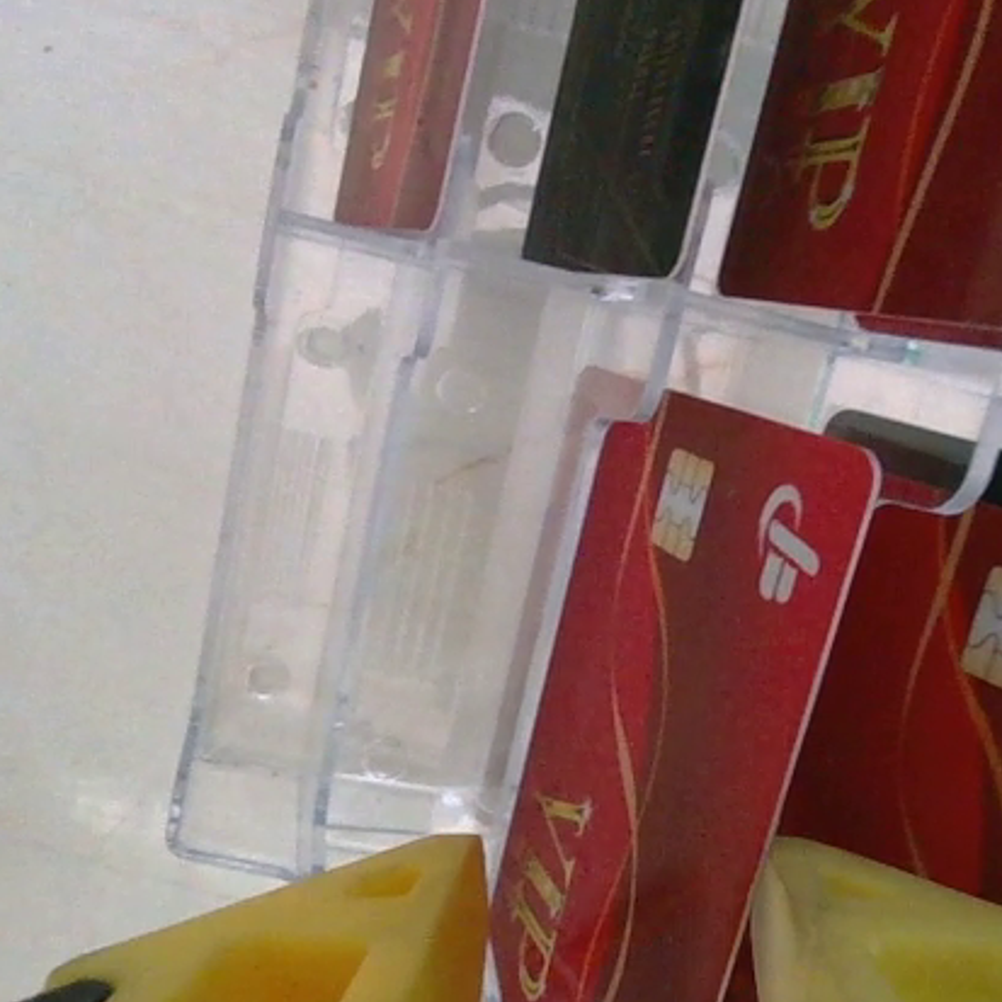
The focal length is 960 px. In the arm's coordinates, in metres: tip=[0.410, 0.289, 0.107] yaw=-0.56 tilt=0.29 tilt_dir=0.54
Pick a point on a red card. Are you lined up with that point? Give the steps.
Red card: at (675, 687)
Spot straight below the gripper: (619, 865)
Error right in the image: about 0.005 m
Error up in the image: about 0.018 m
Image right, in the arm's axes = (cos(yaw), sin(yaw)) = (cos(-0.56), sin(-0.56)) = (0.847, -0.531)
Image up, in the arm's axes = (-sin(yaw), cos(yaw)) = (0.531, 0.847)
Move = error right * image right + error up * image up = 0.005 * (0.847, -0.531) + 0.018 * (0.531, 0.847) = (0.014, 0.013) m
Goal = tip + move = (0.410, 0.289) + (0.014, 0.013) = (0.424, 0.302) m
Length of the move = sqrt(0.014^2 + 0.013^2) = 0.019 m
Lined up (within 0.02 m)? 0.019 < 0.02, so yes
